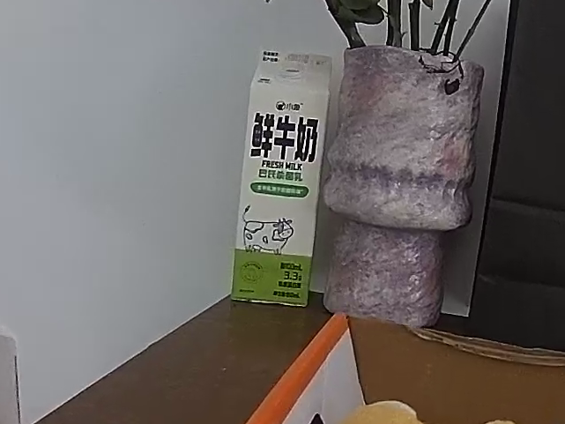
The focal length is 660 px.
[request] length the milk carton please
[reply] 23.2 cm
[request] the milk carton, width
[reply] 7.1 cm
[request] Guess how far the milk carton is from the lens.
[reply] 58.6 cm
